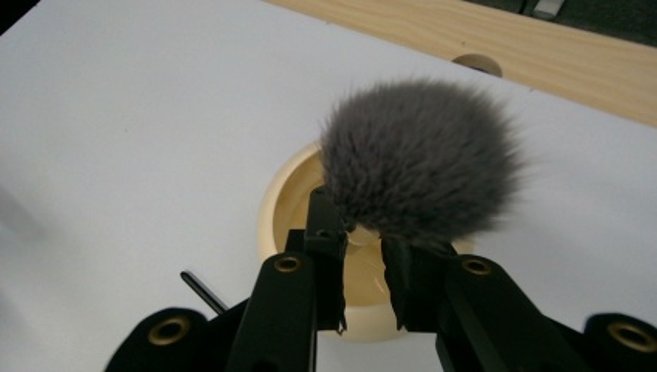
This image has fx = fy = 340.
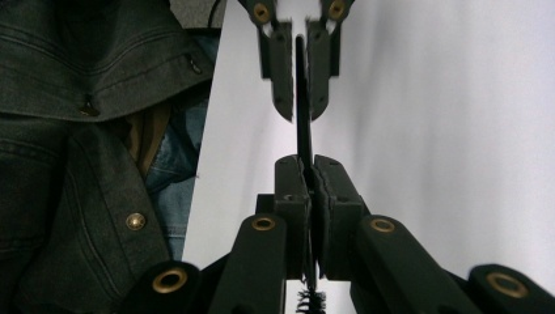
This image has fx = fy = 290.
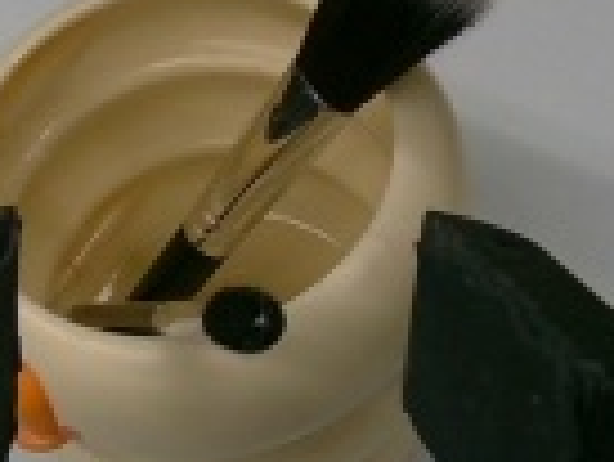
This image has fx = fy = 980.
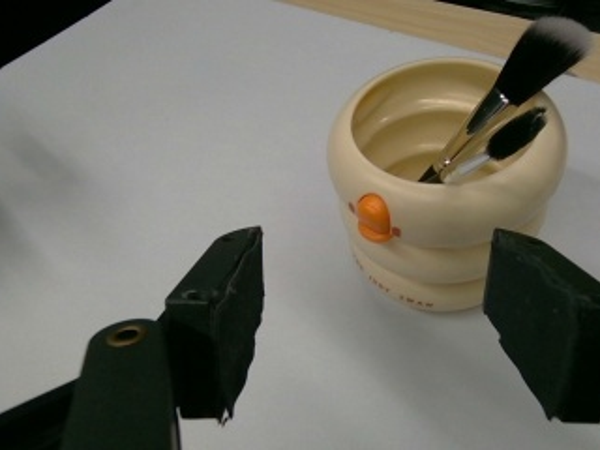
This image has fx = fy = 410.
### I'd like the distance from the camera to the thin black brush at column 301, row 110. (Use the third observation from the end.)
Around 12.6 cm

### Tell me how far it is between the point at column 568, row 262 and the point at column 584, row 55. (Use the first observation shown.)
Around 19.5 cm

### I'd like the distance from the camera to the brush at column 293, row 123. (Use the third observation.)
Around 18.0 cm

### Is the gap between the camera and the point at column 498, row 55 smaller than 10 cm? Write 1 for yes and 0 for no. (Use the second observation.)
0

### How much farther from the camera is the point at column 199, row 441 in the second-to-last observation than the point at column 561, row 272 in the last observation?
8.9 cm

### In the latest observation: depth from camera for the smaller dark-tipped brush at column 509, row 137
Around 11.3 cm

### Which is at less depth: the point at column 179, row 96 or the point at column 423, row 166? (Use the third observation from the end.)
The point at column 423, row 166

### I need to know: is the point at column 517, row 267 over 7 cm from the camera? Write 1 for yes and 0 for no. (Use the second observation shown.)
1

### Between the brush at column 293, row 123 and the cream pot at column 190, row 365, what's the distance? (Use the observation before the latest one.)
Around 5.1 cm

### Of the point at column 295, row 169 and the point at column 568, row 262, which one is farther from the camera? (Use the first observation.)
The point at column 568, row 262

